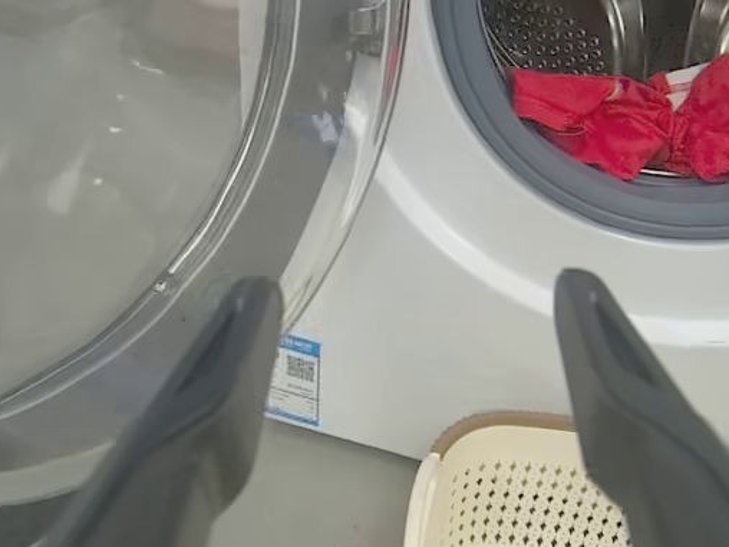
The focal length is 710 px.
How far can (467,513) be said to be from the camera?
1.915 feet

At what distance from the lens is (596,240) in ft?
1.579

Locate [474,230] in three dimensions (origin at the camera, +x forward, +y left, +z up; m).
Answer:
(0.505, -0.079, 0.030)

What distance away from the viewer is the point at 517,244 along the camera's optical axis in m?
0.501

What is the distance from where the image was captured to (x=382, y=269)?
1.750 ft

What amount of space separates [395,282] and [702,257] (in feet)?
0.719

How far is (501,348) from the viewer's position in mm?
541

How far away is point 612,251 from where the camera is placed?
482mm

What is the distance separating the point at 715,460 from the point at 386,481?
23.87 inches

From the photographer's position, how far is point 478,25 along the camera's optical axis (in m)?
0.425

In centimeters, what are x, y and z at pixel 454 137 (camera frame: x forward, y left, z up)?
(46.9, -6.1, 9.2)

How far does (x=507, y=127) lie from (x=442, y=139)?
0.045 m

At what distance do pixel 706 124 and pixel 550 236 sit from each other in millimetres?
139

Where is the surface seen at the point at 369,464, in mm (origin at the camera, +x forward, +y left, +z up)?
(667, -5, -173)

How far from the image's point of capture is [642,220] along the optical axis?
0.461m

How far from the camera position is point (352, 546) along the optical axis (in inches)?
23.71
